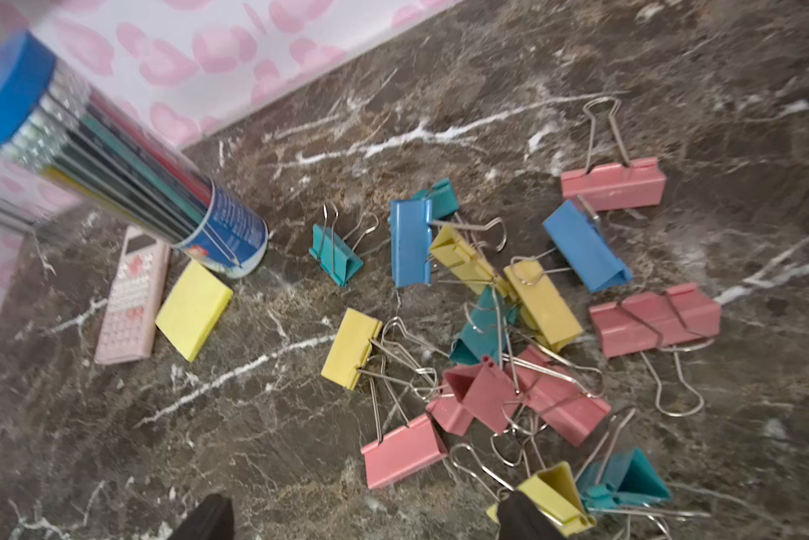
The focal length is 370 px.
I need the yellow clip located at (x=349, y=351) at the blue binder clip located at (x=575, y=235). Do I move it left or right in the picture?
Right

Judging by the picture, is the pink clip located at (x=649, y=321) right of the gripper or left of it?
Right

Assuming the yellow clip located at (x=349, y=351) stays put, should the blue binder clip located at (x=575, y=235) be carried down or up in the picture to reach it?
Down

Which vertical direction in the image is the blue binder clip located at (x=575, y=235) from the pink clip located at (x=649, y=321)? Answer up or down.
Up

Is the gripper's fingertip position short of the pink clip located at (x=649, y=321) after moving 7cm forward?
Yes

